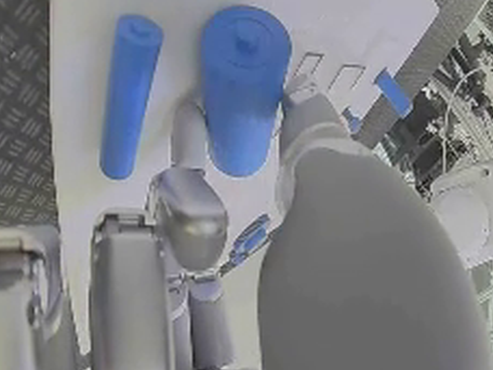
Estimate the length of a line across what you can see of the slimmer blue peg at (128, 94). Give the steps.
Physical size ≈ 5.0 cm
Edge pixels: (116, 179), (141, 16)
Apparent size = √((141 − 116)² + (179 − 16)²) = 165 px
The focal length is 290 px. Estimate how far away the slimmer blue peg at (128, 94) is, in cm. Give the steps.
Depth = focal length × physical size / apparent size = 290 × 5.0 / 165 = 8.8 cm
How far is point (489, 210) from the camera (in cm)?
32.0
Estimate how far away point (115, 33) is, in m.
0.076
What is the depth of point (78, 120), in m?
0.097
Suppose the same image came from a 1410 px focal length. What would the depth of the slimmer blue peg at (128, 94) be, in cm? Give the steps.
Depth = focal length × physical size / apparent size = 1410 × 5.0 / 165 = 42.7 cm
